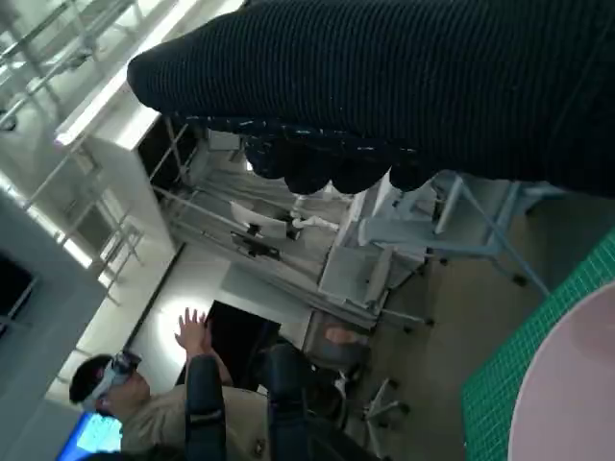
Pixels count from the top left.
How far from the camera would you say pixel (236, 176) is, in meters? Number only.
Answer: 5.063
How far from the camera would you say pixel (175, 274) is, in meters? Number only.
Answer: 4.509
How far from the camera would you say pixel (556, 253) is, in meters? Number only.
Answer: 1.582
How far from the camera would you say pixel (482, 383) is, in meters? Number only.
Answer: 0.490
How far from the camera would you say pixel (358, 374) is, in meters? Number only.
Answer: 4.046
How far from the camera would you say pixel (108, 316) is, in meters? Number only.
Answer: 4.197
